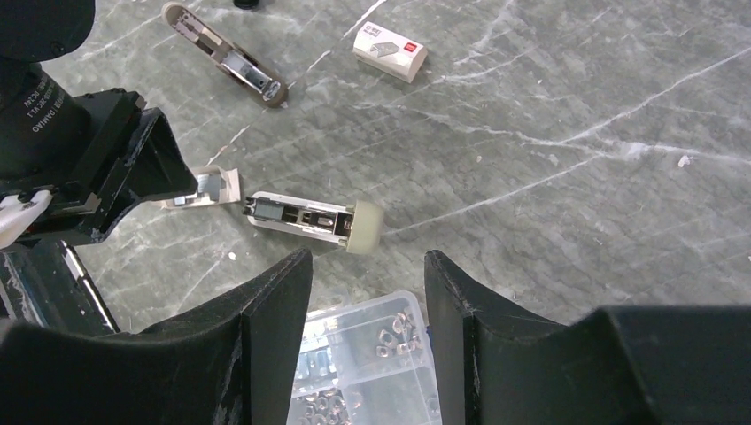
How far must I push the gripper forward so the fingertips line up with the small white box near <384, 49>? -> 21.3cm
